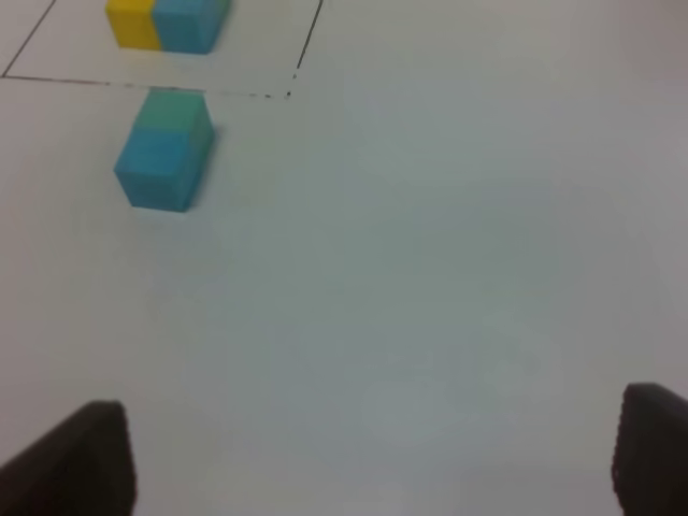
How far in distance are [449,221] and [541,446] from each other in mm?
157

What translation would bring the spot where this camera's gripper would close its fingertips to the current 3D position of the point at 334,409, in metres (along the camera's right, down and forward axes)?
(-0.009, 0.054, 0.243)

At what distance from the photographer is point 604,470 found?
0.34 metres

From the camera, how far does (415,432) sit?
0.35 metres

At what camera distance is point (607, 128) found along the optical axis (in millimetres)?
483

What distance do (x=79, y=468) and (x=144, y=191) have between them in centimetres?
36.4

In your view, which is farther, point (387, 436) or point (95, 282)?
point (95, 282)

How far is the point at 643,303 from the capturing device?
1.299 ft

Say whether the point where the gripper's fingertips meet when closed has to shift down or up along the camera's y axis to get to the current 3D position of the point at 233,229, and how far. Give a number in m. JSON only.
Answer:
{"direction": "up", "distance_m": 0.050}

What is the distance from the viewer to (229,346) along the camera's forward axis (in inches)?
15.29

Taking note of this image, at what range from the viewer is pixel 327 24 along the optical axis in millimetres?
568

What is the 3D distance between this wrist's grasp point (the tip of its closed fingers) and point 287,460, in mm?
242

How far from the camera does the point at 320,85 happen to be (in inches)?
20.58

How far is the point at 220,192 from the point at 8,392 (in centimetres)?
18.1

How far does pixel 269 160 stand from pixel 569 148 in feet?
0.71

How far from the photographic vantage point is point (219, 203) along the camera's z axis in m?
0.45

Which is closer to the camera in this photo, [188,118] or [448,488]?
[448,488]

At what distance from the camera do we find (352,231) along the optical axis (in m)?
0.44

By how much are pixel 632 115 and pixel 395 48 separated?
19.3cm

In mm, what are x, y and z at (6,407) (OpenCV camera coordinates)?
(-190, 83, 370)

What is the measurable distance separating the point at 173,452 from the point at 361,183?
216mm

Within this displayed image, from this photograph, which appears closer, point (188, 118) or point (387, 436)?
point (387, 436)

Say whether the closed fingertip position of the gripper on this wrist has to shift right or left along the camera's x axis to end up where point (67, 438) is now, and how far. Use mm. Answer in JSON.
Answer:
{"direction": "left", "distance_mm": 45}

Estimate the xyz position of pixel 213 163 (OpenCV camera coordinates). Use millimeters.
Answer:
(-97, -69, 476)

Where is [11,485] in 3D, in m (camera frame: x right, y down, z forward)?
(-0.044, 0.030, 0.087)
